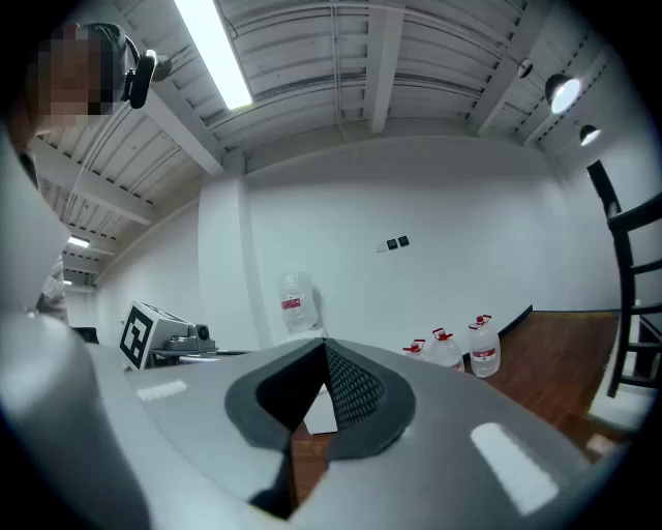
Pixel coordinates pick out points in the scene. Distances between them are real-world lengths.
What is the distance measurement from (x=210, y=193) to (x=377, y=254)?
1.904 meters

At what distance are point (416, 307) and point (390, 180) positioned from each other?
51.97 inches

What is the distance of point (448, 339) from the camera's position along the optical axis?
103.8 centimetres

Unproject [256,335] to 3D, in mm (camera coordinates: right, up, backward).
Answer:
(-608, -656, -1219)

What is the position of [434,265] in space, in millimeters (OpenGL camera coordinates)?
(1064, -48, -1345)

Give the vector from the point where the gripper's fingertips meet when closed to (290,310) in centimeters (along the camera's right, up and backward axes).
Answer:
(-28.4, -34.9, -111.4)

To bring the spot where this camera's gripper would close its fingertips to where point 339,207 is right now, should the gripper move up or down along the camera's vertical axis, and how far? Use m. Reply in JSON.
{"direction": "up", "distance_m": 0.575}

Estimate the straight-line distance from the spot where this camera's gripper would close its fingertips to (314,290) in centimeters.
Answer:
130.1

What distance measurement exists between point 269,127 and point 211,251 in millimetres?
1509

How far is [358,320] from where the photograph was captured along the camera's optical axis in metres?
1.322

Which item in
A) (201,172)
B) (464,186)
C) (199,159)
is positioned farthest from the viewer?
(201,172)

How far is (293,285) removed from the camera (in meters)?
1.239

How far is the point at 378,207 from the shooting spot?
1.464 m

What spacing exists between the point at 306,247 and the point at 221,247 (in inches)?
32.60

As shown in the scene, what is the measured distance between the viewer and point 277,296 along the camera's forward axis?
140.2cm

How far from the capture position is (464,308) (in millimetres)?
1250

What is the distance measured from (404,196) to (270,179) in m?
1.475

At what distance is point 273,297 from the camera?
4.609 ft

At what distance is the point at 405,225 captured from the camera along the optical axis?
142.2cm

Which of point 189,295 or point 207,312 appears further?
point 189,295

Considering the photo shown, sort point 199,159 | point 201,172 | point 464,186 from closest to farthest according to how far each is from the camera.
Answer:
point 199,159 → point 464,186 → point 201,172

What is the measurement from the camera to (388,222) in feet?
4.714

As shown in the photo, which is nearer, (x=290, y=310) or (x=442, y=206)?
(x=290, y=310)

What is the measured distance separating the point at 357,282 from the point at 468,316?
125.2 centimetres

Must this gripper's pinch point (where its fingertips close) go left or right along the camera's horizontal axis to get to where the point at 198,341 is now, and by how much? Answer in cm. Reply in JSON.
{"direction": "left", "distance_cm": 13.3}

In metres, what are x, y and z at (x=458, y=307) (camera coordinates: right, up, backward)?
(1.337, -0.477, -1.260)

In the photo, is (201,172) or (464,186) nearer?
(464,186)
